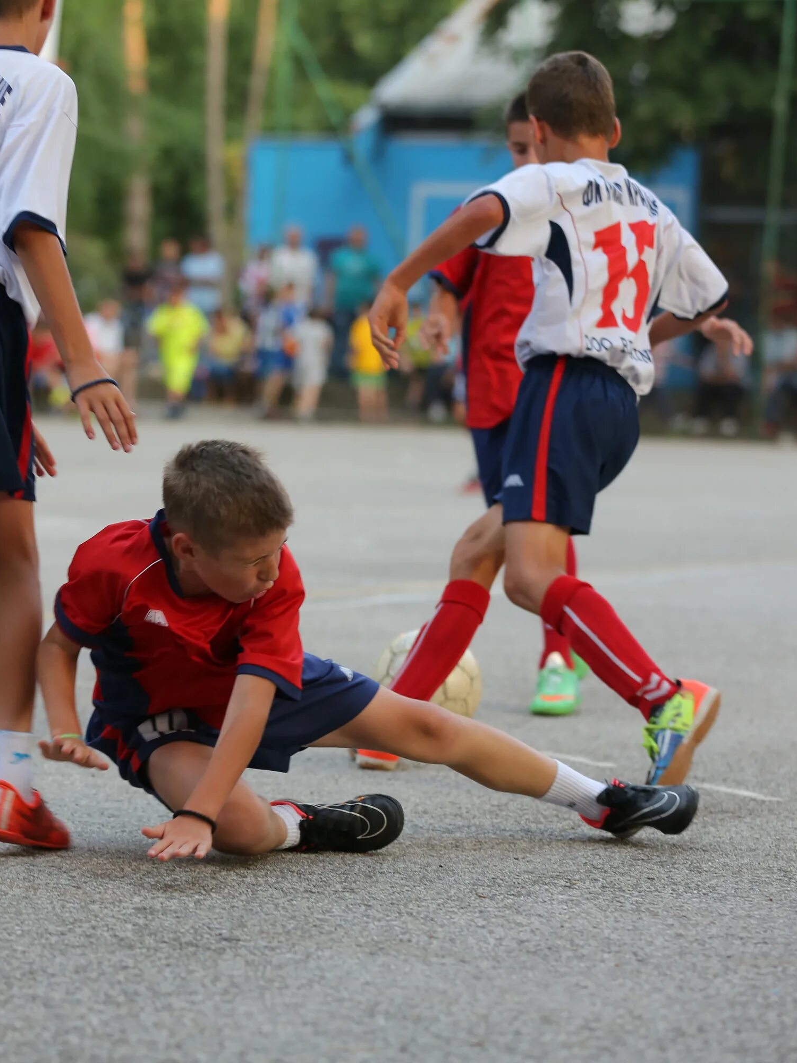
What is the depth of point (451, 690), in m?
5.750
